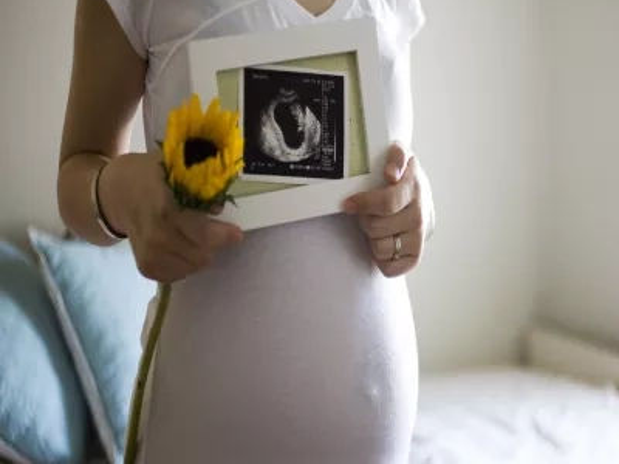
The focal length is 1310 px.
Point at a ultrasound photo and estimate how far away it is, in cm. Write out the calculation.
Location: (294, 124)
Opposite edges: (277, 68), (310, 183)
Span in the image = √((310 - 277)² + (183 - 68)²) = 120 px
Real span ≈ 10.5 cm
Depth = focal length · real span / span in the image = 1310 · 10.5 / 120 = 114.6 cm
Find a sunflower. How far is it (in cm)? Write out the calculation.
Location: (201, 153)
Opposite edges: (197, 95), (200, 209)
Span in the image = √((200 - 197)² + (209 - 95)²) = 114 px
Real span ≈ 9.0 cm
Depth = focal length · real span / span in the image = 1310 · 9.0 / 114 = 103.4 cm
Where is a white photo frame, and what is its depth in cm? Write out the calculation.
Location: (277, 56)
Opposite edges: (287, 30), (321, 215)
Span in the image = √((321 - 287)² + (215 - 30)²) = 188 px
Real span ≈ 16.6 cm
Depth = focal length · real span / span in the image = 1310 · 16.6 / 188 = 115.7 cm
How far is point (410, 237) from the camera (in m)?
1.215
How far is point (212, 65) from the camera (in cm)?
112.0
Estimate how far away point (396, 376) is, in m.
1.216
